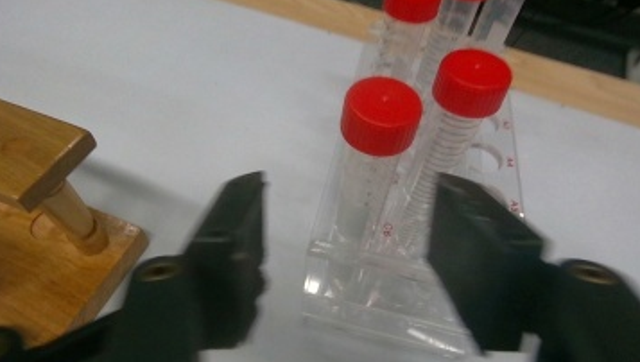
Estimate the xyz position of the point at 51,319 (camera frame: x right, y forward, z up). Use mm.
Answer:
(-119, 167, -62)

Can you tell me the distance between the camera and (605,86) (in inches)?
14.31

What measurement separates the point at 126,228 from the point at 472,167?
17.1cm

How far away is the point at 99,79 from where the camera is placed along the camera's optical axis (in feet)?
0.950

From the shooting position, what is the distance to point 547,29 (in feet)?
5.158

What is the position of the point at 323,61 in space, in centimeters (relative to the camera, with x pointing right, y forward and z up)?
(0.3, 32.3, 9.9)

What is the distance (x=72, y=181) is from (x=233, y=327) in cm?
20.6

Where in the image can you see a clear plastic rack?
(397, 296)

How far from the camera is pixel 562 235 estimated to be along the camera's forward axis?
23.5 centimetres

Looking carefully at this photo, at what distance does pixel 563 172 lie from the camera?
266 mm

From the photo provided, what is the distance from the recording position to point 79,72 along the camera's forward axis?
0.293 m

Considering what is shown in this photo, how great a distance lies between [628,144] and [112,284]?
1.153ft

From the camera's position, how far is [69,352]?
59 mm

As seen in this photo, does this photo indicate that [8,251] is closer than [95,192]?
Yes

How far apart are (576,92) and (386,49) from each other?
280 mm

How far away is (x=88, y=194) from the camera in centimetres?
22.7

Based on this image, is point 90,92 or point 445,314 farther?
point 90,92

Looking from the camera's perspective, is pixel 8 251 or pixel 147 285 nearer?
pixel 147 285
